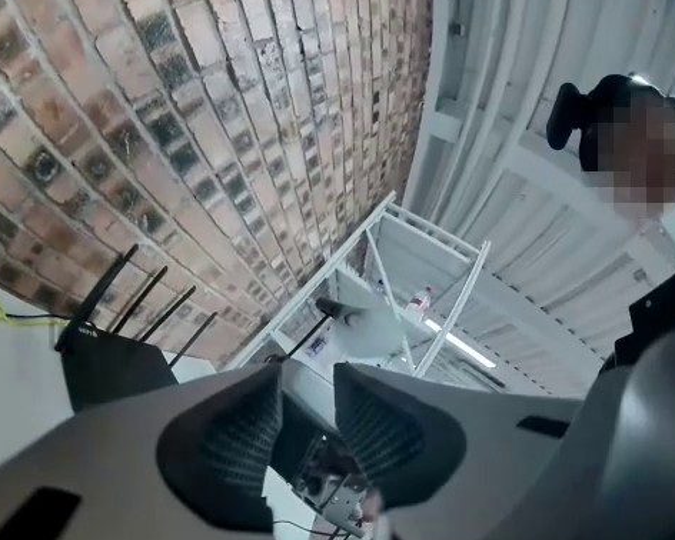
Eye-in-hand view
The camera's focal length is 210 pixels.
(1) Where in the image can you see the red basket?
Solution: I can't see the red basket here.
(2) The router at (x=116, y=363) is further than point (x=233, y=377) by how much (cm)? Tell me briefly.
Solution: The difference in camera distance, the router at (x=116, y=363) minus point (x=233, y=377), is 19.1 centimeters.
